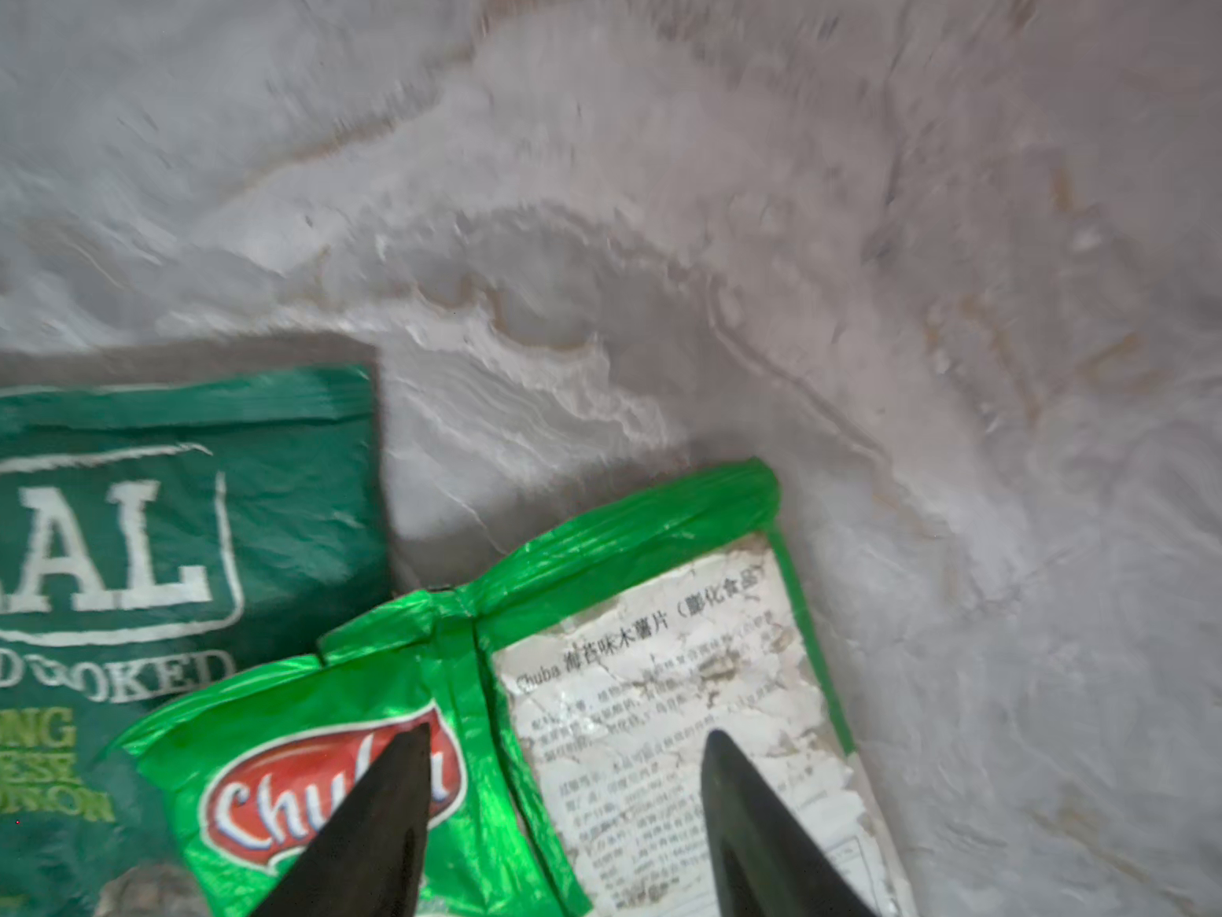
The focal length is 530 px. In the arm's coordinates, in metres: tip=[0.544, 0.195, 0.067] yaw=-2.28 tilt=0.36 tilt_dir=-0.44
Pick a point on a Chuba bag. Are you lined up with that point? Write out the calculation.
Chuba bag: pixel (625, 671)
Where the gripper would land: (581, 676)
Offset right in the picture ≈ 0.010 m
Offset up in the picture ≈ 0.002 m
Picture right, in the arm's axes = (cos(yaw), sin(yaw)) = (cos(-2.28), sin(-2.28)) = (-0.651, -0.759)
Picture up, in the arm's axes = (-sin(yaw), cos(yaw)) = (0.759, -0.651)
Move = offset right · picture right + offset up · picture up = 0.010 · (-0.651, -0.759) + 0.002 · (0.759, -0.651) = (-0.005, -0.009) m
Goal = tip + move = (0.544, 0.195) + (-0.005, -0.009) = (0.539, 0.186) m
Length of the move = √((-0.005)² + (-0.009)²) = 0.010 m
Lined up (within 0.02 m)? 0.010 < 0.02, so yes
